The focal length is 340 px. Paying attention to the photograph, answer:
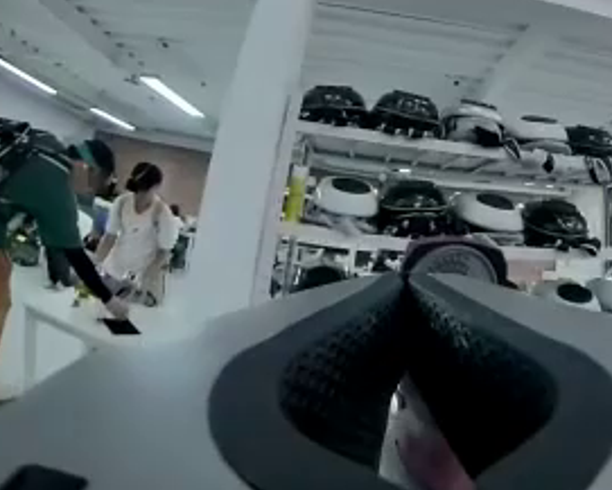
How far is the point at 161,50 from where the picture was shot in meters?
3.340

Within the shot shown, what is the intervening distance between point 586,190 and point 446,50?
1.522 meters

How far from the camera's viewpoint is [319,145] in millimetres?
1814

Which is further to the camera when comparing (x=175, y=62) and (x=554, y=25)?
(x=175, y=62)

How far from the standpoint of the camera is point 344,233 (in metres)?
1.376

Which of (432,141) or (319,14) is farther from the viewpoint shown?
(319,14)

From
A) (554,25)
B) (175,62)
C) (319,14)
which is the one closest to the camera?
(554,25)

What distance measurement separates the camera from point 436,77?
8.906 ft

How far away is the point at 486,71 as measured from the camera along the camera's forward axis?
7.821ft

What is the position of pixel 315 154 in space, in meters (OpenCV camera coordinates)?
(0.041, -0.513, 1.968)

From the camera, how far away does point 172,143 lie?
7206 mm

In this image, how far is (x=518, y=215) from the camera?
1.331 metres

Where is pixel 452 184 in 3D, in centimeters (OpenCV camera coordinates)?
(87.2, -33.1, 192.8)

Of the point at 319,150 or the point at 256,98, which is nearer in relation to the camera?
the point at 256,98

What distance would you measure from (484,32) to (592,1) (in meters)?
0.888

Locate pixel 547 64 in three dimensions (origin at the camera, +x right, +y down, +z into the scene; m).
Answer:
(1.930, -1.346, 2.019)

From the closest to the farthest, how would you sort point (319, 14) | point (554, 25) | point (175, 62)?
point (554, 25), point (319, 14), point (175, 62)

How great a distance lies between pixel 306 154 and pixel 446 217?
0.910m

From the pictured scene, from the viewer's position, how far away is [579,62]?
1862 mm

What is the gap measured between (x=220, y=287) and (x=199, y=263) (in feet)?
0.389

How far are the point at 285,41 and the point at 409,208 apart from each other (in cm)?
87.3

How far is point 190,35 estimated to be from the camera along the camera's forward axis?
9.292ft

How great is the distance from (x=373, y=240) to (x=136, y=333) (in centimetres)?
130.0
